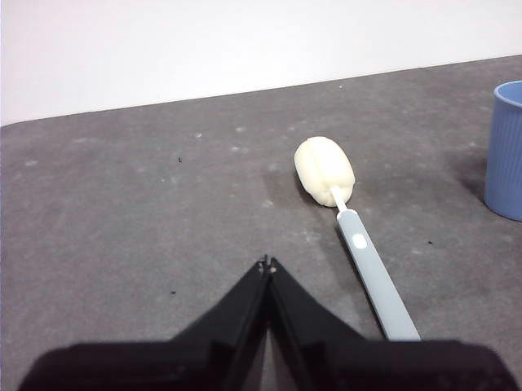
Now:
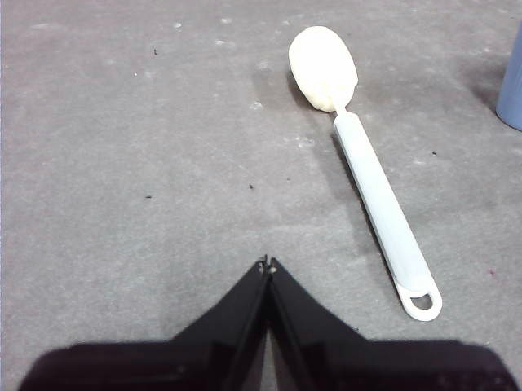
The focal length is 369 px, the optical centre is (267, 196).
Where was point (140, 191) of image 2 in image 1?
[165, 287]
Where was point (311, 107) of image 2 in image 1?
[316, 204]
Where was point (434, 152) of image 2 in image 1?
[430, 242]
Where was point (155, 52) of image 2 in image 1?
[179, 160]
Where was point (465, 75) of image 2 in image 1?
[454, 168]
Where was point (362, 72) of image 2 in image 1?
[360, 169]
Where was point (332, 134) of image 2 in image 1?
[336, 228]
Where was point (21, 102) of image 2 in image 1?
[63, 209]
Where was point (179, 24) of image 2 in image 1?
[199, 134]
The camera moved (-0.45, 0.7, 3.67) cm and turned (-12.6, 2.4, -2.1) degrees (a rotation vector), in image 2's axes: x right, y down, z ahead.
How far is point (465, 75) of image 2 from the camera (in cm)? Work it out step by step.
In image 1: (454, 168)
Lens distortion: small
Without the rotation = (454, 168) rotated by (12.6, -2.4, 2.1) degrees = (444, 92)
Shift in x = 444 - 465 = -21 px
Pixels from centre = 444 - 267 = 177 px
Depth = (focal length * move right - pixels from centre * move ahead) / shift = (369 * (-0.45) - 177 * 3.67) / (-21) = (-166.05 - 649.59) / (-21) = -815.64 / (-21) = 38.8 cm
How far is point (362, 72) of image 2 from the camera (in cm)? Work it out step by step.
In image 1: (360, 169)
Lens distortion: small
Without the rotation = (360, 169) rotated by (12.6, -2.4, 2.1) degrees = (350, 89)
Shift in y = 89 - 72 = 17 px
Pixels from centre = 89 - 196 = -107 px
Depth = (focal length * move down - pixels from centre * move ahead) / shift = (369 * 0.7 - (-107) * 3.67) / 17 = (258.3 - (-392.69)) / 17 = 650.99 / 17 = 38.3 cm
